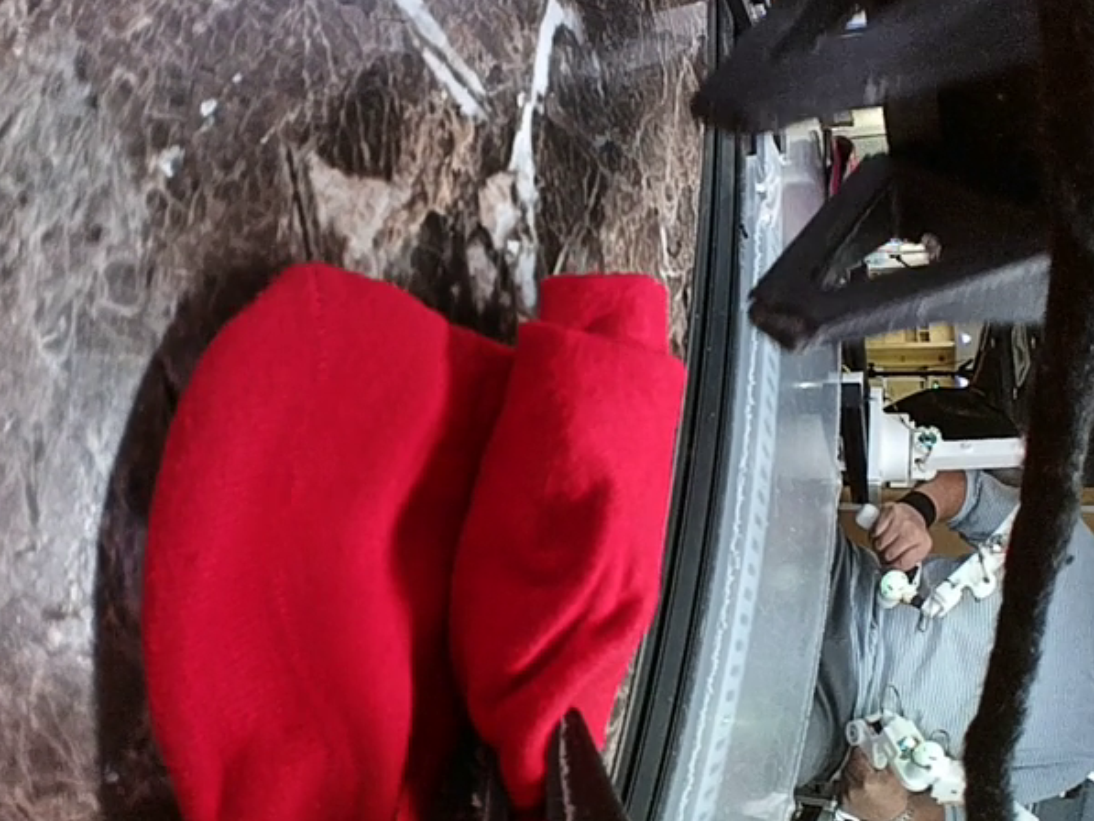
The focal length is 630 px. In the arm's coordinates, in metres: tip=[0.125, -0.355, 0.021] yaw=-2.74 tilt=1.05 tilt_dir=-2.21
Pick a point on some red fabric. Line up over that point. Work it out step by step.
Red fabric: at (405, 537)
Going straight down, the gripper lands at: (470, 715)
Error right in the image: about -0.021 m
Error up in the image: about 0.035 m
Image right, in the arm's axes = (cos(yaw), sin(yaw)) = (cos(-2.74), sin(-2.74)) = (-0.920, -0.391)
Image up, in the arm's axes = (-sin(yaw), cos(yaw)) = (0.391, -0.920)
Move = error right * image right + error up * image up = -0.021 * (-0.920, -0.391) + 0.035 * (0.391, -0.920) = (0.033, -0.024) m
New position = tip + move = (0.125, -0.355) + (0.033, -0.024) = (0.158, -0.379) m
Distance to move = sqrt(0.033^2 + (-0.024)^2) = 0.041 m
Already lined up (within 0.02 m)? 0.041 >= 0.02, so no
